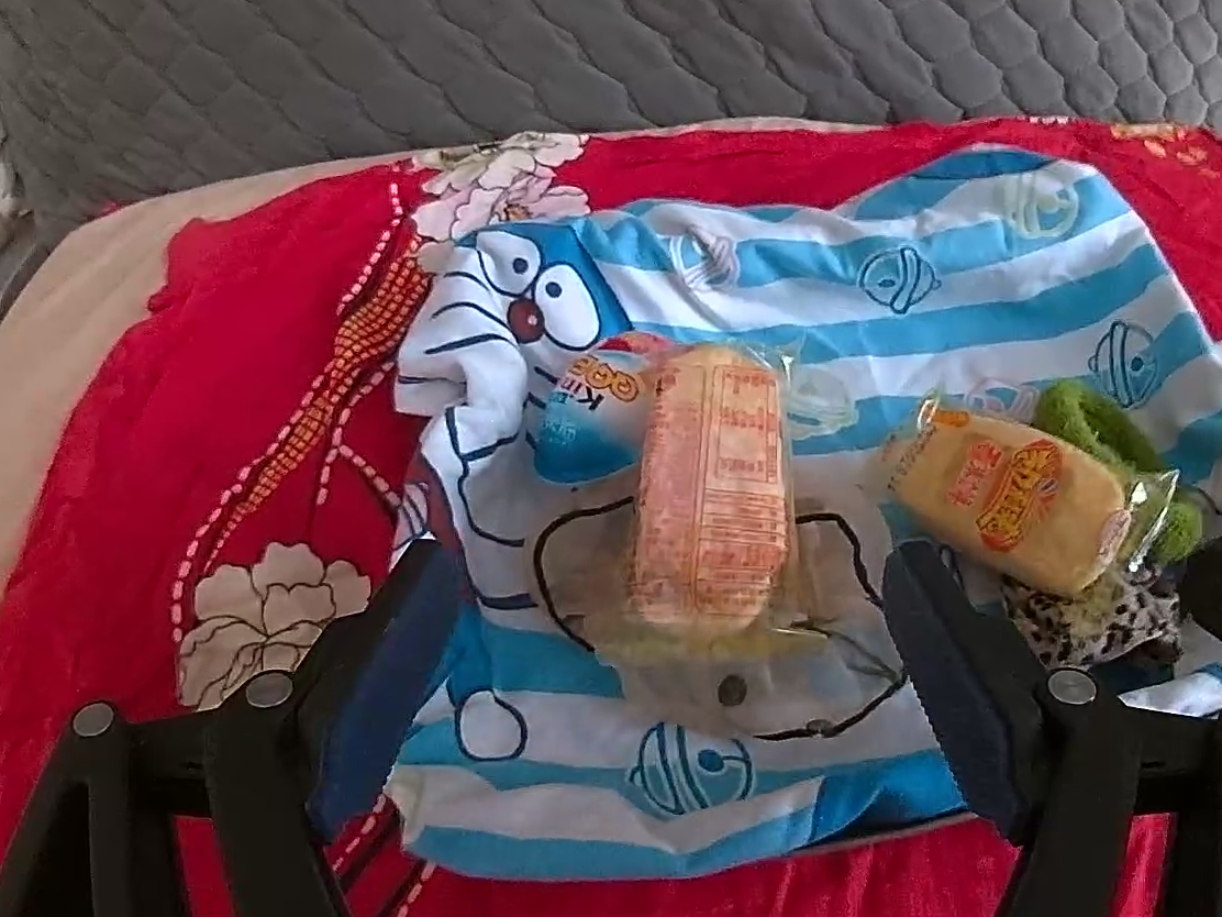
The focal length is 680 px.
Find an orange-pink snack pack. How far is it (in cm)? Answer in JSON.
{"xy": [713, 496], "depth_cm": 16.8}
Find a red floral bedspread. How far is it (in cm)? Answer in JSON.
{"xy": [140, 452], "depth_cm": 23.5}
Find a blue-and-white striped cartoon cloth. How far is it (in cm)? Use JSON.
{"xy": [964, 287], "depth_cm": 27.4}
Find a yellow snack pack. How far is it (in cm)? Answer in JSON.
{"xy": [1013, 501], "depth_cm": 17.9}
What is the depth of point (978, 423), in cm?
20.1
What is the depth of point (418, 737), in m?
0.148
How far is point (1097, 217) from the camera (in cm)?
25.7
